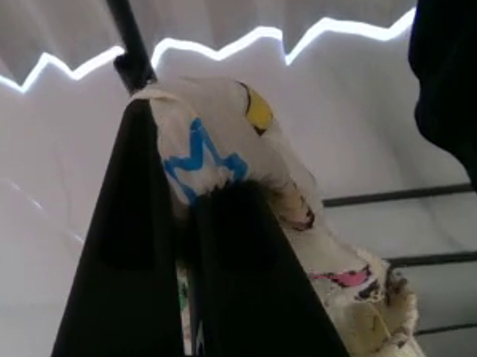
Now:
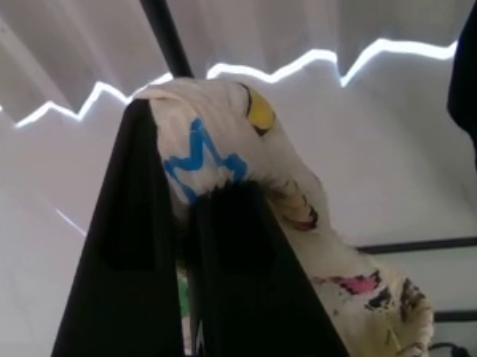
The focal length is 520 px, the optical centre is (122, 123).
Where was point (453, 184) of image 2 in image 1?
[383, 144]
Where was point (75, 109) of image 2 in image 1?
[19, 80]
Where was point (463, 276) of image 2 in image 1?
[389, 228]
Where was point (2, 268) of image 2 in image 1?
out of view
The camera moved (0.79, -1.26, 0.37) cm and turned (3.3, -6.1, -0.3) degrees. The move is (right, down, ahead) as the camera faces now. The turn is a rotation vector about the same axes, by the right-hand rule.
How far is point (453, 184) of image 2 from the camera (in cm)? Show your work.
Match in image 1: (383, 144)
Lens distortion: small
With the camera's turn undone = (383, 144) rotated by (-3.3, 6.1, 0.3) degrees = (458, 178)
Shift in y = 178 - 184 = -6 px, too small to triangulate
Estimated depth: about 109.2 cm
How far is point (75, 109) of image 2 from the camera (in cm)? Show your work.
Match in image 1: (19, 80)
Lens distortion: small
With the camera's turn undone = (19, 80) rotated by (-3.3, 6.1, 0.3) degrees = (76, 110)
Shift in x = 76 - 75 = 1 px, too small to triangulate
Estimated depth: about 152.8 cm
